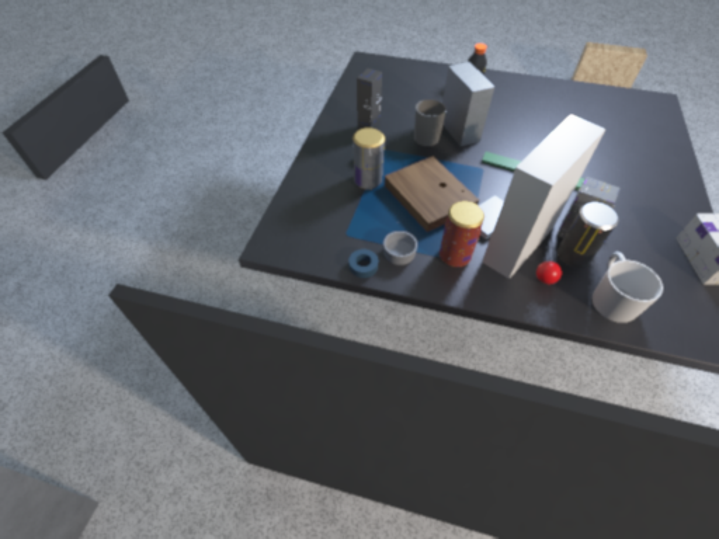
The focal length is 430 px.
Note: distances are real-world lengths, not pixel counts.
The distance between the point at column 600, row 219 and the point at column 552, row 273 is 4.9 inches.
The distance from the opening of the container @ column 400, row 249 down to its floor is 1.0 inches.
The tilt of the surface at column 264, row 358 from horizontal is 90 degrees.
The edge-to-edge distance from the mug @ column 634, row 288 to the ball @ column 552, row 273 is 2.6 inches.
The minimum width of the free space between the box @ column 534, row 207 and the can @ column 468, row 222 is 0.8 inches.
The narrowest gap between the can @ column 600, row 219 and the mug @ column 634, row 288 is 0.9 inches.
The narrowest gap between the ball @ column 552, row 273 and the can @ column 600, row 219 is 1.5 inches.
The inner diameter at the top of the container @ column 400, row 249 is 2.4 inches.
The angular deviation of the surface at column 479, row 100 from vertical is 0 degrees.
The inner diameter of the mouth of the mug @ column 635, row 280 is 3.3 inches.
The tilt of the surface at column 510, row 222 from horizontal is 90 degrees.
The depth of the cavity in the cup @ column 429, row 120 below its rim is 3.4 inches.
